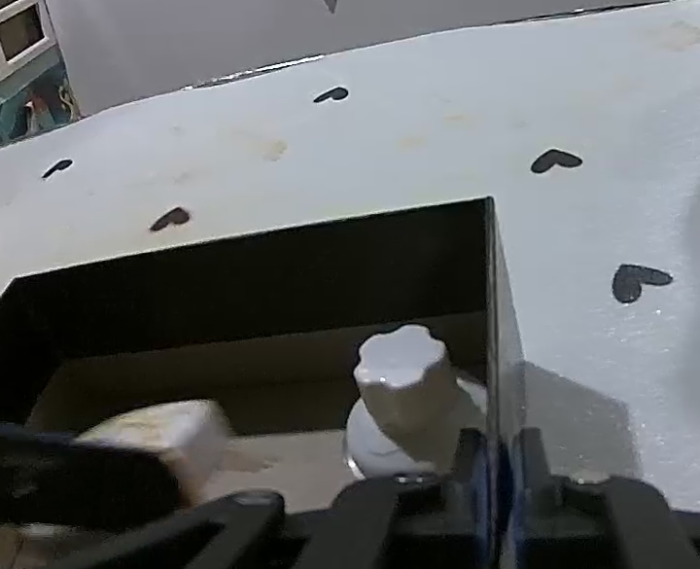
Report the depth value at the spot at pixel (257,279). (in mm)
250 millimeters
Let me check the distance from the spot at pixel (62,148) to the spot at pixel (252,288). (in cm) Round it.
47 centimeters
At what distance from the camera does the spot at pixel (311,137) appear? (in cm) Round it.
47 centimeters
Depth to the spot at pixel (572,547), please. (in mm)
83 millimeters
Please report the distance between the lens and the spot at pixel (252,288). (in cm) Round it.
25 centimeters
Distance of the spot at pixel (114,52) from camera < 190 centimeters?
yes
